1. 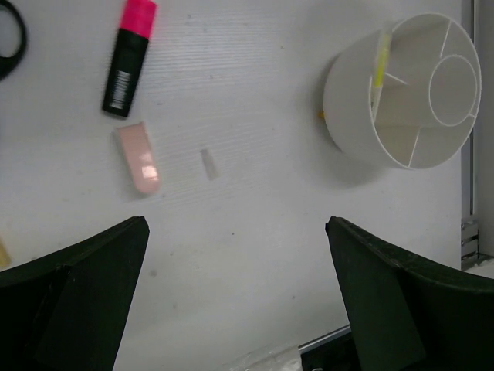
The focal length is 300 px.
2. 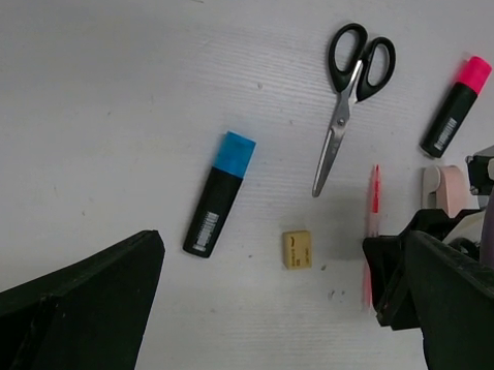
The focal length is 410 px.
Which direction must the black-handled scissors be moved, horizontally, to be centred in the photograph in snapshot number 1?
right
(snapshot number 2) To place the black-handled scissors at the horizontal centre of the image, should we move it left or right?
left
